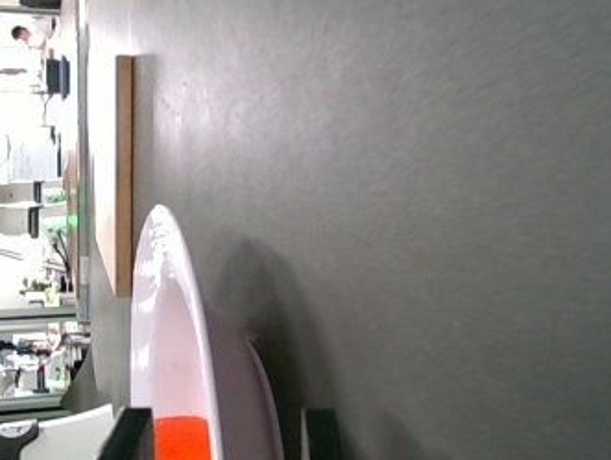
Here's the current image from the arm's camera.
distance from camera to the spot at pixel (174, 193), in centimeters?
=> 45.7 centimeters.
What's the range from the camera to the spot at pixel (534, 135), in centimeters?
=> 12.4 centimeters.
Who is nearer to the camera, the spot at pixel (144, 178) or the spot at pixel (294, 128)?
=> The spot at pixel (294, 128).
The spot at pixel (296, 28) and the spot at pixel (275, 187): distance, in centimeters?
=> 5.7 centimeters.
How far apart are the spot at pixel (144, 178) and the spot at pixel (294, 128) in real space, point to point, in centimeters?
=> 38.0 centimeters.
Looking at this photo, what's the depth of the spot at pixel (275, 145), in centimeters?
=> 25.7 centimeters.
